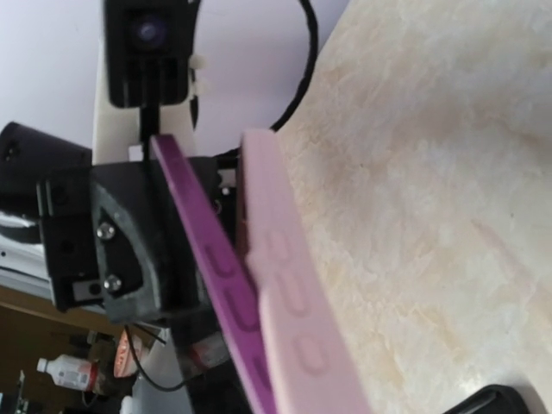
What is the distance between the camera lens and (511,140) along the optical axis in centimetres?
26.0

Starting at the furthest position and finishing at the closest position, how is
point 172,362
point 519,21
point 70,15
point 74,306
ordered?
point 172,362
point 70,15
point 519,21
point 74,306

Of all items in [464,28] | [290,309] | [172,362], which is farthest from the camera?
[172,362]

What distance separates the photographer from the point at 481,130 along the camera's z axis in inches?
11.29

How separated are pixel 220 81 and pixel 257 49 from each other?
0.235 feet

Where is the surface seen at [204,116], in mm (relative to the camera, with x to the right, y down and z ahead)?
(-101, -138, 656)

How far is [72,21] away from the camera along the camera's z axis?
0.547 m

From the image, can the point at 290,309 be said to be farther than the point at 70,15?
No

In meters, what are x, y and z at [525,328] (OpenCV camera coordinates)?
(0.136, 0.065, 0.211)

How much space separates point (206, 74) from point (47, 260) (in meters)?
0.491

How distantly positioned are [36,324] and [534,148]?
6224mm

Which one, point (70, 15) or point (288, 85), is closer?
point (70, 15)

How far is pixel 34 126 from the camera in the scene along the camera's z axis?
2.066 ft

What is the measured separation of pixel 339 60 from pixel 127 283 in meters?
0.451

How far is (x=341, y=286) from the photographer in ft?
1.245

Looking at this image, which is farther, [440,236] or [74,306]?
[440,236]

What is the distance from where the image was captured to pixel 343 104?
488mm

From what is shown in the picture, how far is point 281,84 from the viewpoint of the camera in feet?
2.116

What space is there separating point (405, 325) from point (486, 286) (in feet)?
0.230

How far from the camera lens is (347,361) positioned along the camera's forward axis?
0.057 metres

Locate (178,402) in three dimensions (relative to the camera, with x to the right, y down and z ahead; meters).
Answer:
(-0.147, 0.310, 0.657)

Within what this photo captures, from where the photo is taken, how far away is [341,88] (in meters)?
0.509

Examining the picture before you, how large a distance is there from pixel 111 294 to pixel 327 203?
309 millimetres
